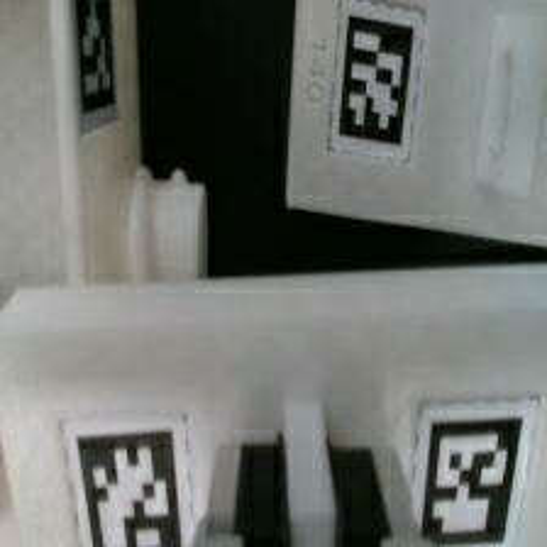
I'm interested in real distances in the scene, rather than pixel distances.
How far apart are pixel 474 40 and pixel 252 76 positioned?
0.069 metres

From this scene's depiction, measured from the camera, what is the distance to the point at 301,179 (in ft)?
0.407

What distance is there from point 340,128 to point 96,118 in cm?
7.0

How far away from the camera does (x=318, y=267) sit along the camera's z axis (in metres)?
0.142

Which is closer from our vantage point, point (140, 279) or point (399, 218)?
point (140, 279)

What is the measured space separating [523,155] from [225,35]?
0.091 meters

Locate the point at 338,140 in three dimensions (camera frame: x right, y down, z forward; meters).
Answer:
(0.019, -0.023, 0.122)

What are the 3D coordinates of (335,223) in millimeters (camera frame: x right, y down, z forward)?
(21, -9, 139)

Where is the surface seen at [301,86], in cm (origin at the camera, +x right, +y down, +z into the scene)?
(0.7, -3.2, 11.9)

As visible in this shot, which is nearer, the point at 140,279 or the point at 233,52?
the point at 140,279

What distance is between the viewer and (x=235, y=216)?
0.138 meters

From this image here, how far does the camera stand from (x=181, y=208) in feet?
0.333

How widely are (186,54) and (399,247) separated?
8.4cm

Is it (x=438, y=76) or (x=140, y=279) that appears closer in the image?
(x=140, y=279)

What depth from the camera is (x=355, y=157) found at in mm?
123

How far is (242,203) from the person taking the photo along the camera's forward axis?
137mm

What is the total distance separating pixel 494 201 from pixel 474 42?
0.030 metres

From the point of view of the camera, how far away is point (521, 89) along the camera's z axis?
0.346ft

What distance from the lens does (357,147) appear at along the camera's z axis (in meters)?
0.123

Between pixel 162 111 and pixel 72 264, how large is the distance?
50 mm

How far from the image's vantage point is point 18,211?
0.133 meters
